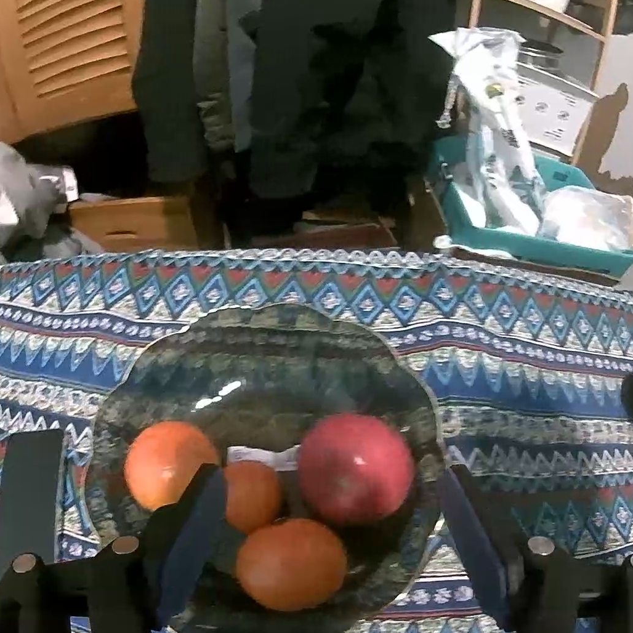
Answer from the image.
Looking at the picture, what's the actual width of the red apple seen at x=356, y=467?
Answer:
about 0.070 metres
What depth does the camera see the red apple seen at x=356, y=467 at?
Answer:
about 0.206 metres
